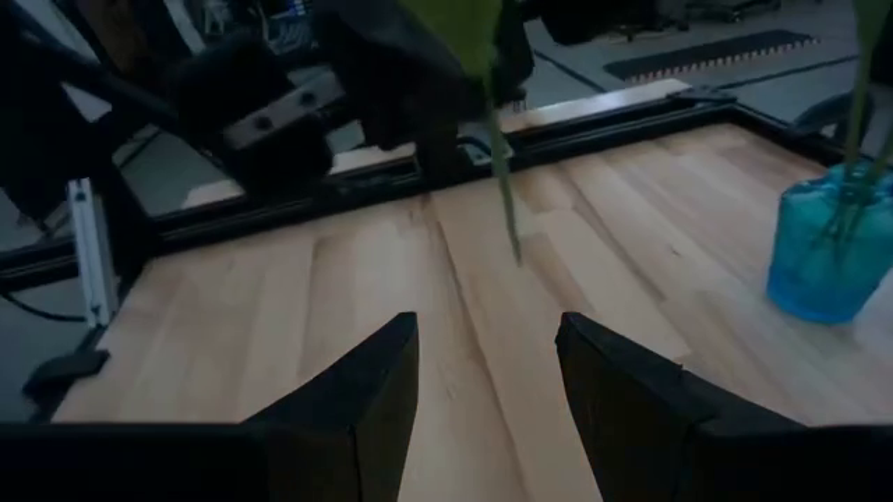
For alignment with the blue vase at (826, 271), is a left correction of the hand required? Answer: No
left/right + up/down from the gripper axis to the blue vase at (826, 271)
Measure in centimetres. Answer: right by 22.9, down by 5.5
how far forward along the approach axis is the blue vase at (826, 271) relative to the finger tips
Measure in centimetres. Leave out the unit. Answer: 16.8
